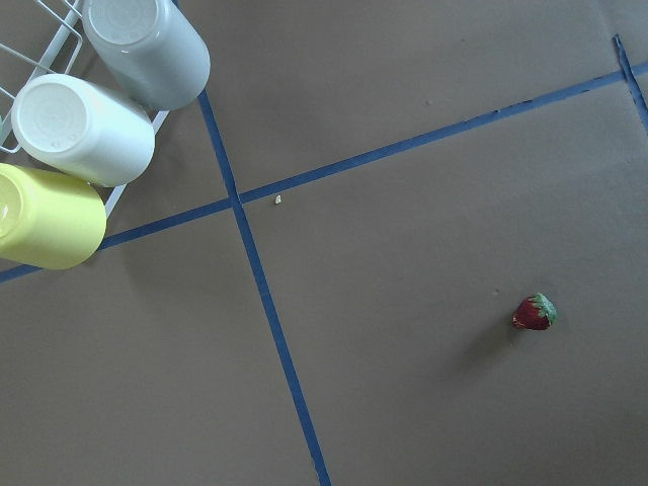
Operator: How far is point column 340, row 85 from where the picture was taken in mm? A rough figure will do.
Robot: 452
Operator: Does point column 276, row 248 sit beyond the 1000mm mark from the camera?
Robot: No.
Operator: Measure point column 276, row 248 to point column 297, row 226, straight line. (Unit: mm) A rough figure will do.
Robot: 28
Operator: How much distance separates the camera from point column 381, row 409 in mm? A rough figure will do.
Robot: 429
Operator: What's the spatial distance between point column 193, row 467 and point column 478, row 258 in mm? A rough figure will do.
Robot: 323
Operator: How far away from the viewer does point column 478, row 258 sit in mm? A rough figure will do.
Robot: 439
